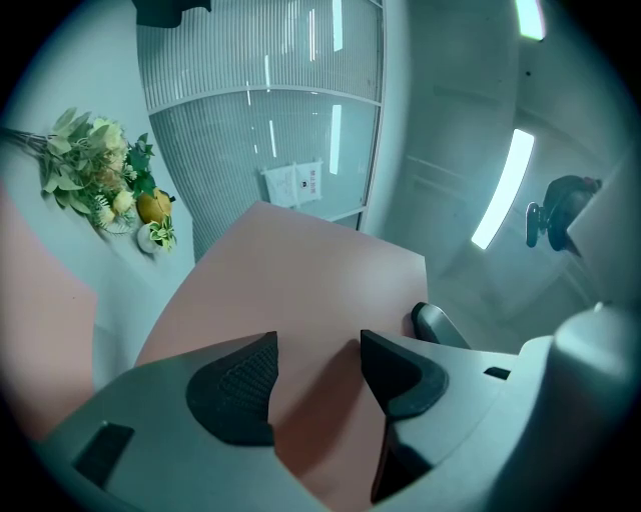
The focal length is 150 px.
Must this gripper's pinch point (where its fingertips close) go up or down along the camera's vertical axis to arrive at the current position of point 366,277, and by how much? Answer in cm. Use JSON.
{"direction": "up", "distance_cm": 3.8}

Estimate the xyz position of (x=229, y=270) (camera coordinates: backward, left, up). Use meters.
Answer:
(-0.108, 0.069, -0.009)

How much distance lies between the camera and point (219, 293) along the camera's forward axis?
0.326ft

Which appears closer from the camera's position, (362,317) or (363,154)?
(362,317)

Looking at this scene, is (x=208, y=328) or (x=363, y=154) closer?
(x=208, y=328)

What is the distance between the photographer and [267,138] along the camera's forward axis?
0.80 m

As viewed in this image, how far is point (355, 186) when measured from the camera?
1479 mm

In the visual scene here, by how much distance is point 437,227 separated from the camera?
5.873 ft

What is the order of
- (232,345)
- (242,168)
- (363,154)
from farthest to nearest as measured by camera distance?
(363,154)
(242,168)
(232,345)

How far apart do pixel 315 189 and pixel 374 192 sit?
842 millimetres

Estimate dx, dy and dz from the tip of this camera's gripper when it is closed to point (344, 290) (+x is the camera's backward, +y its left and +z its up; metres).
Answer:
(-0.001, -0.011, 0.030)

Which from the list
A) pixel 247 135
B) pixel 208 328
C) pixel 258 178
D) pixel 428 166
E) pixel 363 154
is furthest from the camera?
pixel 428 166

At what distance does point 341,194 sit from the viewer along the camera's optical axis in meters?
1.44

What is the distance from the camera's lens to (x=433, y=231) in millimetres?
1864

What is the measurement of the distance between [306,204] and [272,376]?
4.392 feet

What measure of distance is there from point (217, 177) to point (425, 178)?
2.18m

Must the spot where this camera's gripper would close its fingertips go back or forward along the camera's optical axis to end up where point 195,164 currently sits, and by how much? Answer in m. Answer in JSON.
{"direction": "forward", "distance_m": 0.548}

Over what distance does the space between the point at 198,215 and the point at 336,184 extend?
115.8cm

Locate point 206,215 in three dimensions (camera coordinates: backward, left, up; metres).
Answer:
(-0.878, 0.762, 0.297)

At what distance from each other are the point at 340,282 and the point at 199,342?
0.11 metres

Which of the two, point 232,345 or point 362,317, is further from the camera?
point 362,317

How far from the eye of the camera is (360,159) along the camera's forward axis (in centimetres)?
129.5

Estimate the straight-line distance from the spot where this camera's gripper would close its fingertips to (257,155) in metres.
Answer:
1.11

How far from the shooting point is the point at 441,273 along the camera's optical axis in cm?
204.3

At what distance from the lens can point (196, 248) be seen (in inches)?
37.70

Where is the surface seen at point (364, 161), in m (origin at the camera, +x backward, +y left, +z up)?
(-1.337, -0.458, 0.982)

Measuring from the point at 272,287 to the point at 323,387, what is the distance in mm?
75
